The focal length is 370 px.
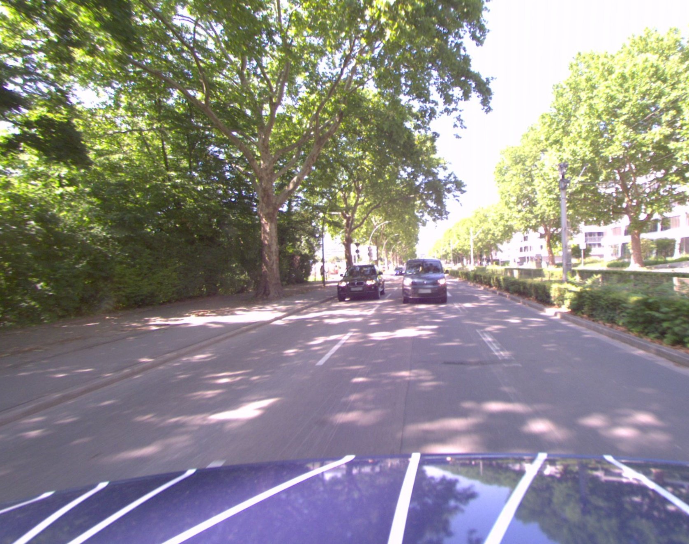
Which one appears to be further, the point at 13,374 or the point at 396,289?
the point at 396,289

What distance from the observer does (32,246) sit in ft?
43.1

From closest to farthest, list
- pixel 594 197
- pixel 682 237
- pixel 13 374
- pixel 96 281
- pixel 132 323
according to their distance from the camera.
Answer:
1. pixel 13 374
2. pixel 132 323
3. pixel 96 281
4. pixel 594 197
5. pixel 682 237

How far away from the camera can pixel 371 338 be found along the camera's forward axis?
8841 millimetres

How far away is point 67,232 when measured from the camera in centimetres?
1502

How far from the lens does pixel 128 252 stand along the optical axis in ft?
51.2

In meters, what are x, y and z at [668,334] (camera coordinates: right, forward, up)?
(5.43, 5.34, -1.06)

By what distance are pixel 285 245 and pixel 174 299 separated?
1290cm

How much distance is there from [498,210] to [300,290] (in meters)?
46.8

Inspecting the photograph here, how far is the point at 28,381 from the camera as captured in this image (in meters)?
6.95

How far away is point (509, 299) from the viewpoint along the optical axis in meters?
15.5

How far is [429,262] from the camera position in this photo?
16264mm

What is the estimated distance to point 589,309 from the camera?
8576 mm

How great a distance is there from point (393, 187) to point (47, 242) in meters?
29.7

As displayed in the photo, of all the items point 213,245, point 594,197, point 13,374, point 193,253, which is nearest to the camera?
point 13,374

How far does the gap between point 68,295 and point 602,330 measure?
14884 mm

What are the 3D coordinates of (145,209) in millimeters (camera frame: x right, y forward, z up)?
(-8556, 18872, 2820)

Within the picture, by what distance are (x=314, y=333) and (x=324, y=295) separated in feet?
37.6

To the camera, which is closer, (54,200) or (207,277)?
(54,200)

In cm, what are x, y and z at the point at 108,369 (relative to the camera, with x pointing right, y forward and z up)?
(-392, 744, -168)

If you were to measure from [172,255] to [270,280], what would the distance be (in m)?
4.09

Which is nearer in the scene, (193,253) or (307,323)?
(307,323)

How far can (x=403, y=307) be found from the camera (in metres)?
14.5
